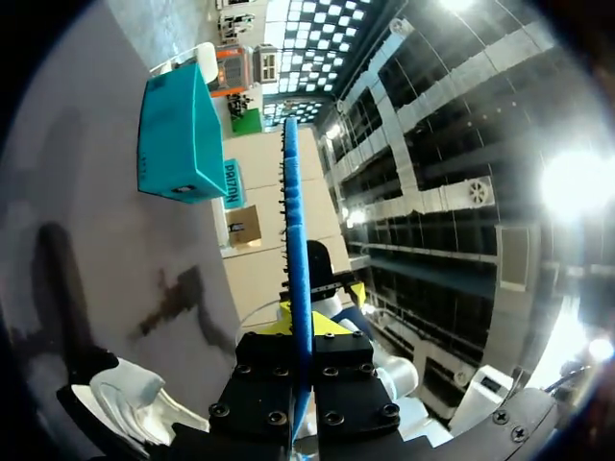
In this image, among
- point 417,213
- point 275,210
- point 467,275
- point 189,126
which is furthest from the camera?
point 417,213

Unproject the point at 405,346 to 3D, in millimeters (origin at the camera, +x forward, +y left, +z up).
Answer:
(5976, -3618, -4045)

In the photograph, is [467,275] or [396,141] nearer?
[467,275]

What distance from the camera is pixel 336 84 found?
639.5cm

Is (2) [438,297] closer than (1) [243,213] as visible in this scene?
No

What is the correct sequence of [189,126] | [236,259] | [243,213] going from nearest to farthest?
1. [189,126]
2. [243,213]
3. [236,259]

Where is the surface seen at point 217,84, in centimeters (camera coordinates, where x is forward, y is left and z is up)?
(208.3, 124.4, 212.4)

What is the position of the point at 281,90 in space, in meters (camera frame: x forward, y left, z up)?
(6.330, 0.949, 5.557)

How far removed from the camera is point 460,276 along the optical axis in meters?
4.097

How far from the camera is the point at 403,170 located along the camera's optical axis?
16.473 ft

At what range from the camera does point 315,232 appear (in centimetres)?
241.5

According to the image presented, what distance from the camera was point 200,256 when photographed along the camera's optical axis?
644 mm

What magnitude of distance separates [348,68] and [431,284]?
7.888 m

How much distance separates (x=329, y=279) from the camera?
13.88 inches

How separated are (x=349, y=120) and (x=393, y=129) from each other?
7.506 ft

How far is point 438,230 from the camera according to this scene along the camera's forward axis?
4603 mm

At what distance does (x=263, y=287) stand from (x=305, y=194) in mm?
1220

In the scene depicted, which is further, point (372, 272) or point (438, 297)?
point (372, 272)

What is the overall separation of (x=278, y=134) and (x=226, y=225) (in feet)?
5.454

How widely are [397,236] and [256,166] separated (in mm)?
5206

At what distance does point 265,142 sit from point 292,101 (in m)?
5.968

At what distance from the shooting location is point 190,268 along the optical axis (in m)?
0.536

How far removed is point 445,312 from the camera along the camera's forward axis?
14.778 feet
